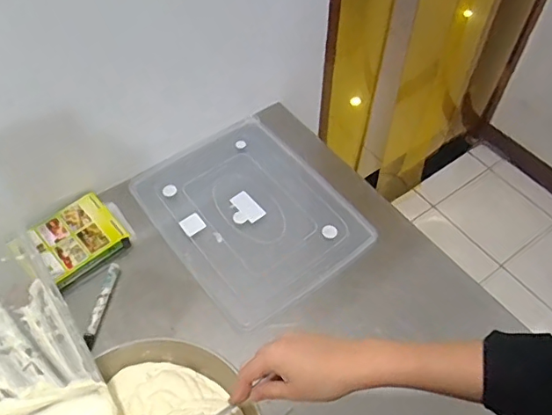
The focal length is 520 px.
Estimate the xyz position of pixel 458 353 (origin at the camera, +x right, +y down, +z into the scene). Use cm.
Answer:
(16.4, 13.1, 46.4)

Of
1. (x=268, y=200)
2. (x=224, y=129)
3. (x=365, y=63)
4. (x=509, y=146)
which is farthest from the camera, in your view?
(x=509, y=146)

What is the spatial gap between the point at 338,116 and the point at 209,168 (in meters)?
0.714

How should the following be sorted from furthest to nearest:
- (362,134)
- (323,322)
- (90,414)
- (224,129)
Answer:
(362,134), (224,129), (323,322), (90,414)

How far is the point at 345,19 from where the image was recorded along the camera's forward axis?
1.255 meters

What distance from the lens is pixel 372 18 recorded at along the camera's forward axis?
1.171 m

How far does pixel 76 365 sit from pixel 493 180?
79.90 inches

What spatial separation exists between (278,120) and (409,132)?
842 millimetres

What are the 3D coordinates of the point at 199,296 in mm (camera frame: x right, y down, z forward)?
(-118, 138, 800)

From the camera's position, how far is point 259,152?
964 mm

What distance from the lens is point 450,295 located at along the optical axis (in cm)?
82.2

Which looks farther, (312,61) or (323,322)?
(312,61)

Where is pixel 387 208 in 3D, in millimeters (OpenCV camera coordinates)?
(195, 2, 906)

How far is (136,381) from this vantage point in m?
0.638

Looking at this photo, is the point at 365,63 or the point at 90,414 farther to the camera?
the point at 365,63

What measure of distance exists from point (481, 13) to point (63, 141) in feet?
4.303

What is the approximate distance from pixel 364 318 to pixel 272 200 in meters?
0.250

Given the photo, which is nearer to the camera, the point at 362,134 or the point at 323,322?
the point at 323,322

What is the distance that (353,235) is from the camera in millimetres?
868

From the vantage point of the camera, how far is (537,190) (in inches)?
83.40

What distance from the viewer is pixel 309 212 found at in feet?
2.907

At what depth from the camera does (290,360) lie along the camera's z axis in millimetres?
480

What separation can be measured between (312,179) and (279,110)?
0.606ft
